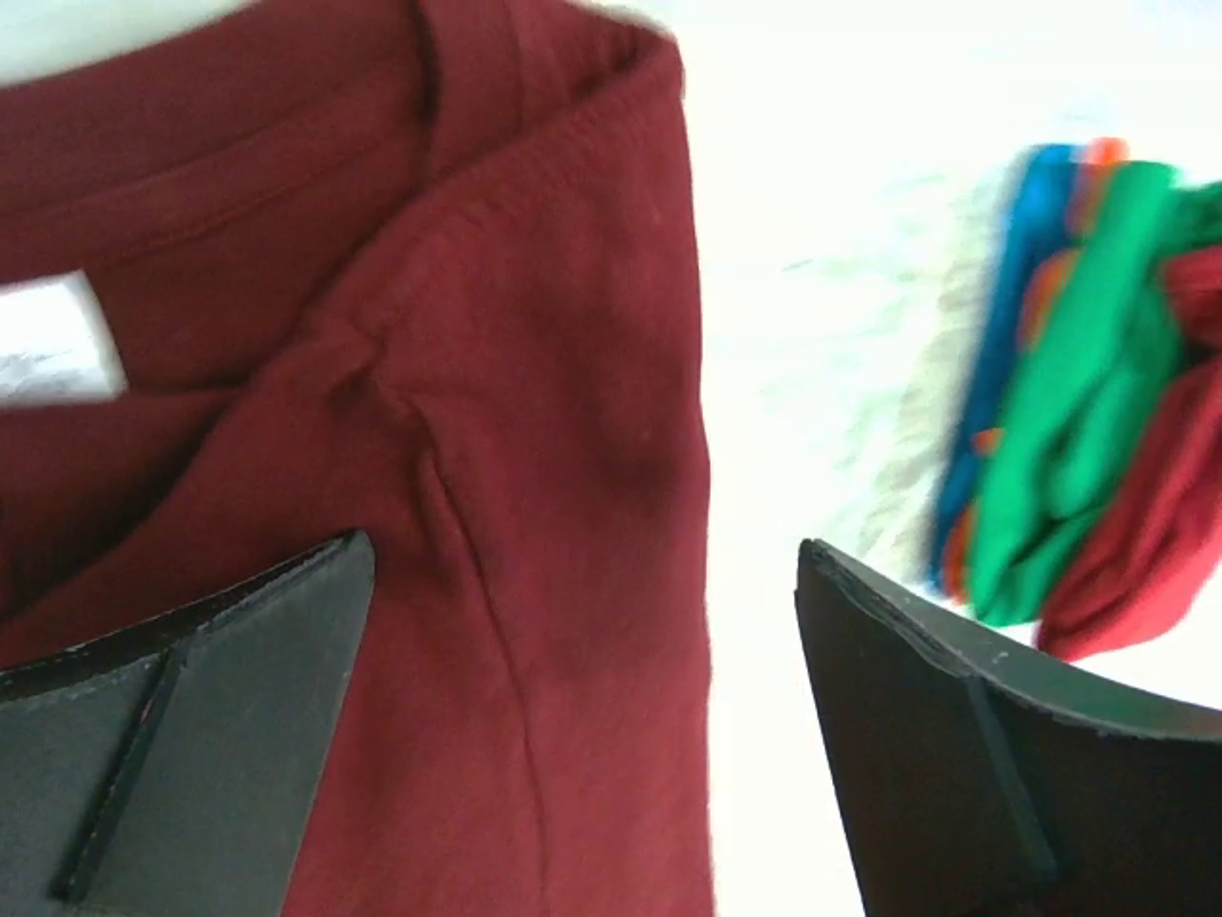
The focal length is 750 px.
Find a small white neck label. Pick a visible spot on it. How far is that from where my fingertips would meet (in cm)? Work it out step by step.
Where the fingertips would meet: pixel (578, 552), depth ~ 14.9 cm
Small white neck label: pixel (58, 344), depth ~ 10.8 cm
Forward = object depth - fingertip depth = 10.8 - 14.9 = -4.1 cm
Right of the fingertips ~ -7.4 cm
Down from the fingertips ~ -3.5 cm
Total distance = sqrt(forward**2 + right**2 + down**2) = sqrt((-4.1)**2 + (-7.4)**2 + (-3.5)**2) = 9.2 cm
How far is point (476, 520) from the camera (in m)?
0.161
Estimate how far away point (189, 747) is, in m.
0.087
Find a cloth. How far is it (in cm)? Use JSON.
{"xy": [1083, 392], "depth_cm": 30.8}
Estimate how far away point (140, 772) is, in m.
0.078
